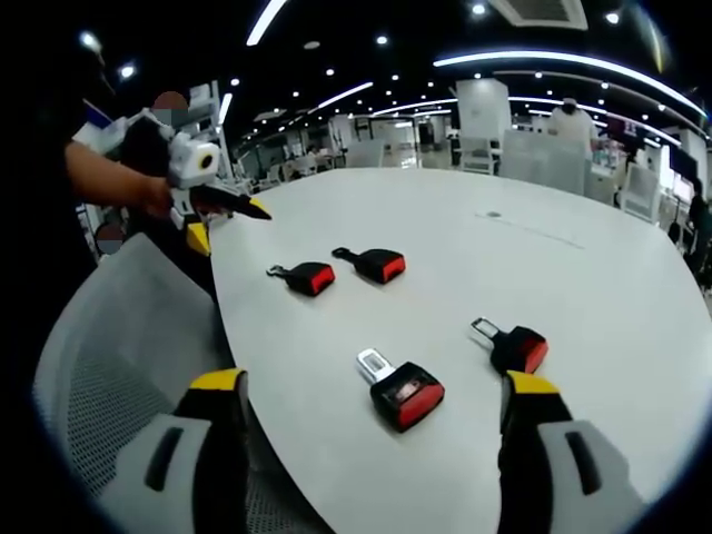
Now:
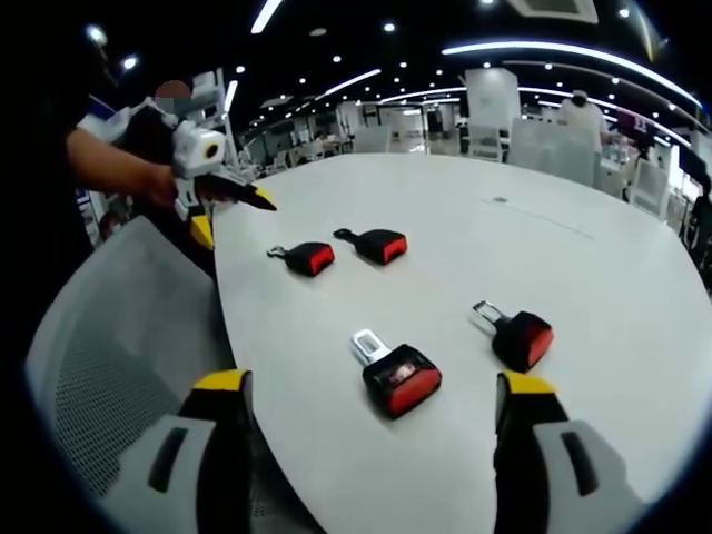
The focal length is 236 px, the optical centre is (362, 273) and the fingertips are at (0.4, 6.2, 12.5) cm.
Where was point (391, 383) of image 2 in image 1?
[397, 399]
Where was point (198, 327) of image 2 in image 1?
[199, 344]
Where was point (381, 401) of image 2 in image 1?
[389, 416]
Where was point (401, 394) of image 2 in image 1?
[408, 409]
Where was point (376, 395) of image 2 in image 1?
[384, 411]
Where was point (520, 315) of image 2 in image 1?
[515, 330]
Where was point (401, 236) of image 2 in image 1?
[399, 255]
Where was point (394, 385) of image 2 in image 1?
[401, 401]
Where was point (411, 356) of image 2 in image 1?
[415, 373]
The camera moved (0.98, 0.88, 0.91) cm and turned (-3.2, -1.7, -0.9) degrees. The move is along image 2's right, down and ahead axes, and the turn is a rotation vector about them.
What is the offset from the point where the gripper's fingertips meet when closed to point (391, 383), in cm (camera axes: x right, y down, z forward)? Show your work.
Match in image 1: (397, 399)
Lens distortion: too large to triangulate
Depth ≈ 15.4 cm
Right of the camera ≈ 2.0 cm
Down from the camera ≈ 7.8 cm
From the fingertips = (right, down, depth) − fingertips = (2.0, 7.8, 15.4) − (0.4, 6.2, 12.5) = (1.6, 1.6, 2.9) cm
Between the fingers? no
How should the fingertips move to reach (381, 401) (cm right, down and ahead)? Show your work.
Match in image 1: (389, 416)
Lens distortion: too large to triangulate
Depth ≈ 15.4 cm
Right of the camera ≈ 1.3 cm
Down from the camera ≈ 9.3 cm
From the fingertips = (right, down, depth) − fingertips = (1.3, 9.3, 15.4) − (0.4, 6.2, 12.5) = (0.9, 3.1, 2.9) cm
Between the fingers? no
